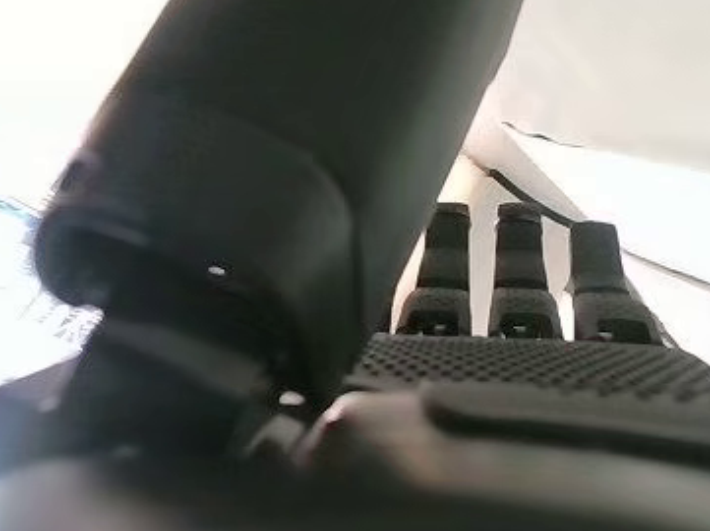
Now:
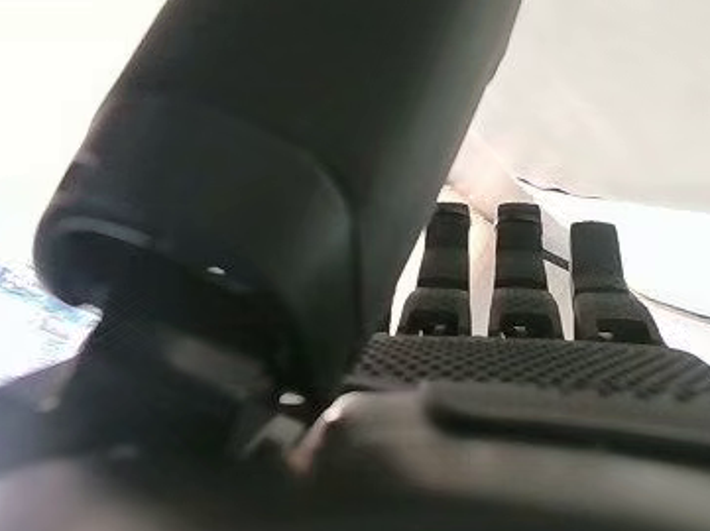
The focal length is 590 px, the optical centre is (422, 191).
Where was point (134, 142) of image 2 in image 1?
on the gripper
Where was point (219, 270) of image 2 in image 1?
on the gripper
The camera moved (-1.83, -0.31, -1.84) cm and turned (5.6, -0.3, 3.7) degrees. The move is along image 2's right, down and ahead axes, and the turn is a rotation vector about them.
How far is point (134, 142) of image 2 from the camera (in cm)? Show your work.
In image 1: it moves with the camera, so can't triangulate
Depth: about 4.9 cm
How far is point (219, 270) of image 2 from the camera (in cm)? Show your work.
In image 1: it moves with the camera, so can't triangulate
Depth: about 4.8 cm
